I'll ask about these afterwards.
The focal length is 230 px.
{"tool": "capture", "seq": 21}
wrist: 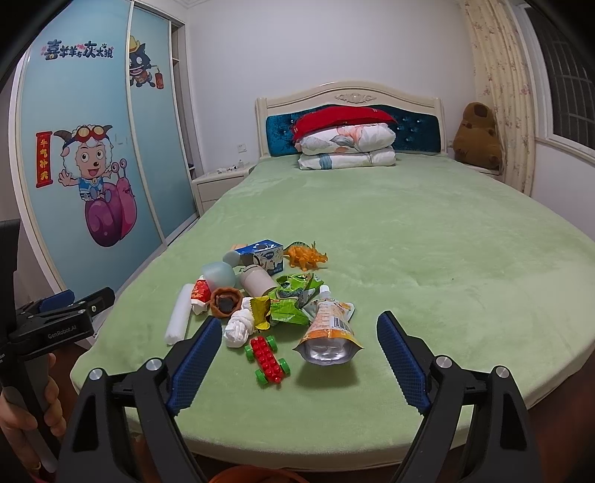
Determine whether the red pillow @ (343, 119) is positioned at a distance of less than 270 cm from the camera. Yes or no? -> Yes
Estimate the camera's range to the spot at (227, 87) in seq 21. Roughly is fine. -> 163 cm
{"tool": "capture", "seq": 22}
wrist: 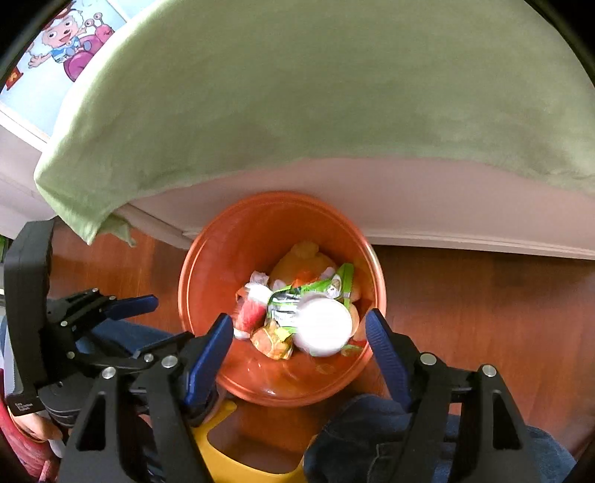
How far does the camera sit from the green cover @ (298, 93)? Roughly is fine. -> 11 cm
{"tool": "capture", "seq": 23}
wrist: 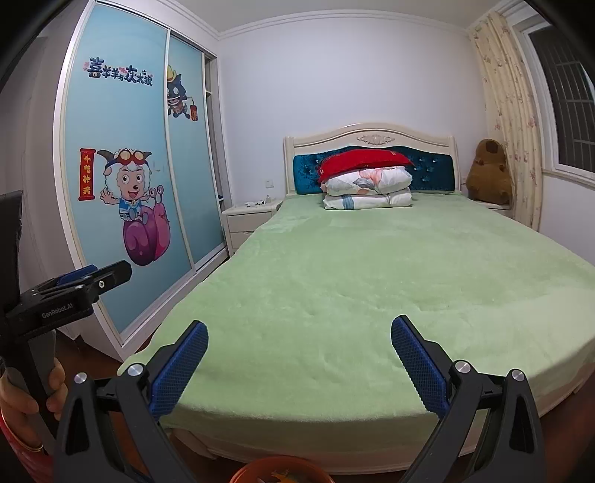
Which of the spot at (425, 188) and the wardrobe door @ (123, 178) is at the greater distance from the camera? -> The spot at (425, 188)
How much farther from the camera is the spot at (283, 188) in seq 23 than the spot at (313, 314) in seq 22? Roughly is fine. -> 196 cm
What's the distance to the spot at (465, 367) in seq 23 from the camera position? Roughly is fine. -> 6 cm
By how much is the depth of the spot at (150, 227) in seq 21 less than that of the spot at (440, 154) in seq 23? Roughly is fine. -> 40 cm
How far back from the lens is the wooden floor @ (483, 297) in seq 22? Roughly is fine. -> 40 cm
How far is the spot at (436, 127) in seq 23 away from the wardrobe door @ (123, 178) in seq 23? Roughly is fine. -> 265 cm
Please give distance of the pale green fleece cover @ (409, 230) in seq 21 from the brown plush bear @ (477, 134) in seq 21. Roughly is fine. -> 194 cm
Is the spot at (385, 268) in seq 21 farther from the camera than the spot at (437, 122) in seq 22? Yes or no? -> Yes
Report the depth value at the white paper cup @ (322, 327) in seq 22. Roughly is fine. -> 29 cm
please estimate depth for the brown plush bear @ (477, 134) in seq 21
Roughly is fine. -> 140 cm
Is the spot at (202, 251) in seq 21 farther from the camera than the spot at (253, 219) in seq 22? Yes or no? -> Yes
